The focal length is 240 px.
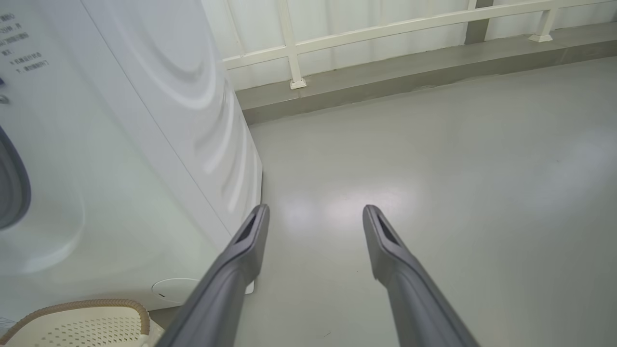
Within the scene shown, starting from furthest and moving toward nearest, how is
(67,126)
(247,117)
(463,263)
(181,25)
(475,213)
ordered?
(247,117), (475,213), (463,263), (181,25), (67,126)

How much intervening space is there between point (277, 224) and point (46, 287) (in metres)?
0.432

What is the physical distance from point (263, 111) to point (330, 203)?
540mm

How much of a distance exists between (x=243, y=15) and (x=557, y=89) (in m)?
1.153

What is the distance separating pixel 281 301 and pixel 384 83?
33.87 inches

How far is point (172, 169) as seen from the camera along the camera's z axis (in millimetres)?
279

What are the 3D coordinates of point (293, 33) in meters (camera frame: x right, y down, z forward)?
(-0.053, -0.570, 0.973)

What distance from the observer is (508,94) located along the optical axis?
31.92 inches

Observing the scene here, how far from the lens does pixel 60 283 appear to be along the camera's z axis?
36.7 cm

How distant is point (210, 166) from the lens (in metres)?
0.383

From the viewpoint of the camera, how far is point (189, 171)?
1.028 ft

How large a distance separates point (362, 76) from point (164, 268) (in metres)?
0.970

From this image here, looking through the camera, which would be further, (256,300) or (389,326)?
(256,300)

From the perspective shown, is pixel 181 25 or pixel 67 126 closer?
pixel 67 126

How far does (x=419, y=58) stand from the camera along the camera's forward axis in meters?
1.047

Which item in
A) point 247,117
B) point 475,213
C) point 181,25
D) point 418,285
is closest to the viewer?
point 418,285

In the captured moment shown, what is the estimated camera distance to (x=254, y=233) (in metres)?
0.085

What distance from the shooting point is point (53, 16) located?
0.161 meters

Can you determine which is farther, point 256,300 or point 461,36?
point 461,36

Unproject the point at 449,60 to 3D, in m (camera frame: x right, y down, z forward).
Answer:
(0.599, -0.460, 0.973)

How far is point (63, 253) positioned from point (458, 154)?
0.854 meters

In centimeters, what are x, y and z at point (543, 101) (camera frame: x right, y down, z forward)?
(77.8, -22.9, 74.2)

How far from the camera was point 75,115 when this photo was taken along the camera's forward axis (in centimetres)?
19.9
